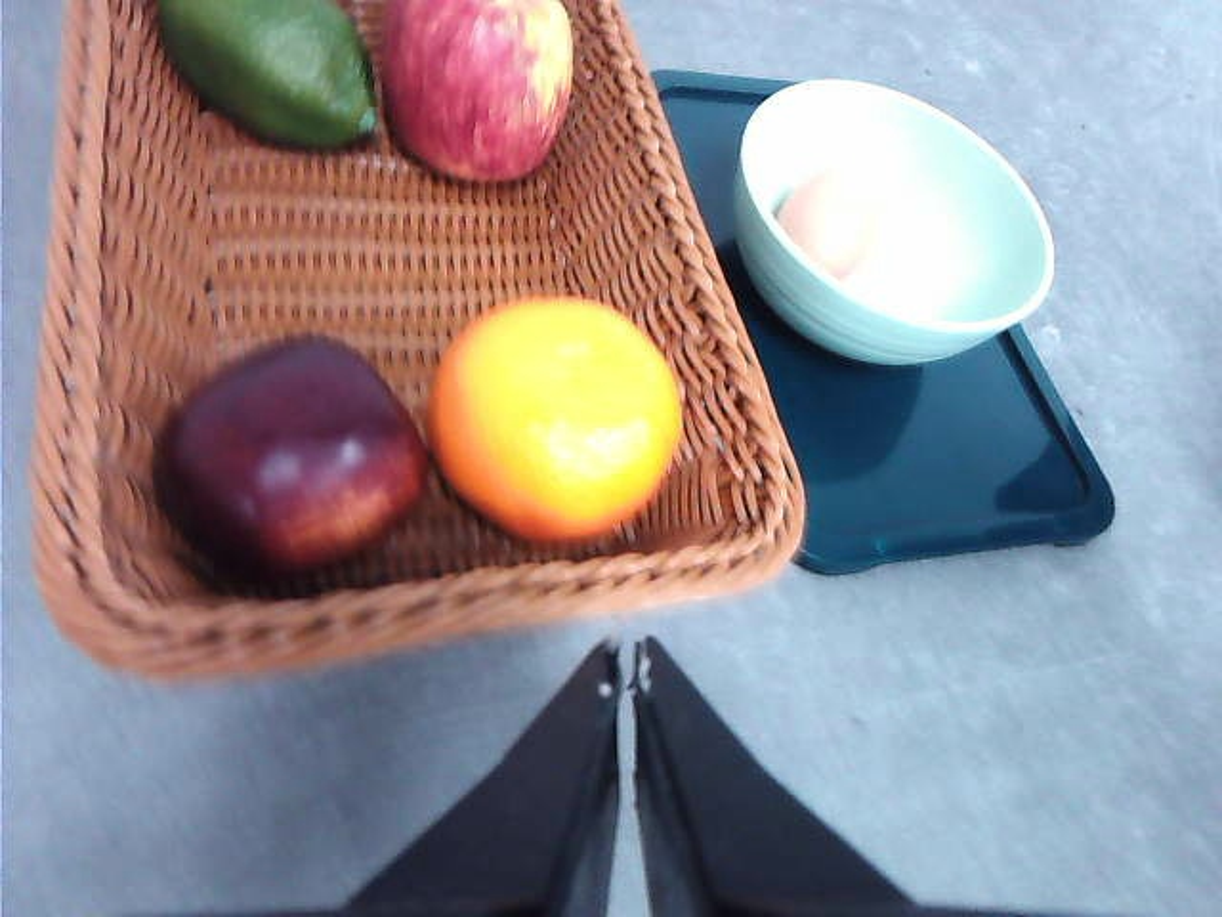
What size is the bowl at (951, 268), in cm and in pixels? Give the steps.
Actual size ≈ 12.9 cm
Opposite edges: (739, 157), (1036, 306)
Apparent size = √((1036 − 739)² + (306 − 157)²) = 332 px
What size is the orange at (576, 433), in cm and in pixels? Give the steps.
Actual size ≈ 7.3 cm
Opposite edges: (454, 341), (653, 490)
Apparent size = √((653 − 454)² + (490 − 341)²) = 249 px
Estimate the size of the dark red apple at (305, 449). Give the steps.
Actual size ≈ 6.2 cm
Opposite edges: (188, 540), (386, 387)
Apparent size = √((386 − 188)² + (540 − 387)²) = 250 px
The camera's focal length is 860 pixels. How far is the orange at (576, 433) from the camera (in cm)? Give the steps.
Depth = focal length × actual size ÷ apparent size = 860 × 7.3 ÷ 249 = 25.2 cm
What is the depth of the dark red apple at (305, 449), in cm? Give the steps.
Depth = focal length × actual size ÷ apparent size = 860 × 6.2 ÷ 250 = 21.3 cm
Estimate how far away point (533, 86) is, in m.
0.314
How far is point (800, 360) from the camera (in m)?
0.376
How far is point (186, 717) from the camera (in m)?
0.239
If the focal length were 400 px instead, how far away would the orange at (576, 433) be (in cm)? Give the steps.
Depth = focal length × actual size ÷ apparent size = 400 × 7.3 ÷ 249 = 11.7 cm
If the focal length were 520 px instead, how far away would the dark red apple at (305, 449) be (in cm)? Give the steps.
Depth = focal length × actual size ÷ apparent size = 520 × 6.2 ÷ 250 = 12.9 cm
